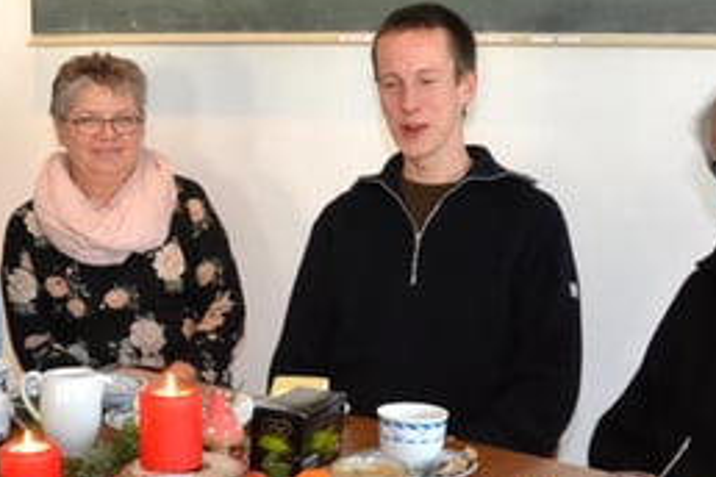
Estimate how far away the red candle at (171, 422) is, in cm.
166.7
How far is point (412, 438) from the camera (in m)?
1.89
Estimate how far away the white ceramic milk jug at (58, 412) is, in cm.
195.4
